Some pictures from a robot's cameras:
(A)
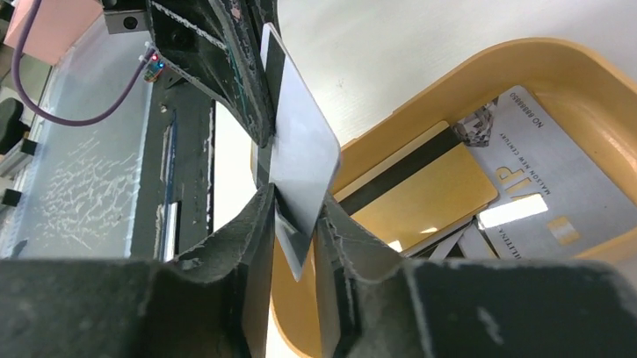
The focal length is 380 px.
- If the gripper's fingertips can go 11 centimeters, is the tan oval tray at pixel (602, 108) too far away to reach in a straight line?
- yep
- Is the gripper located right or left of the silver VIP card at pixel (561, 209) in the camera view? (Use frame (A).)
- left
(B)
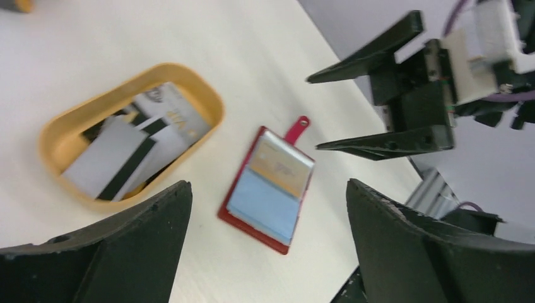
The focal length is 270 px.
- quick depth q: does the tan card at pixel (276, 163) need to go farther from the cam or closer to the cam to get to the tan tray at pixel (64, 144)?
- closer
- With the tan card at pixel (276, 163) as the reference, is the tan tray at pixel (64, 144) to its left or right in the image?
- left
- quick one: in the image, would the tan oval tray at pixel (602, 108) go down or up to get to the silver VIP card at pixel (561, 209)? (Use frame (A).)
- down
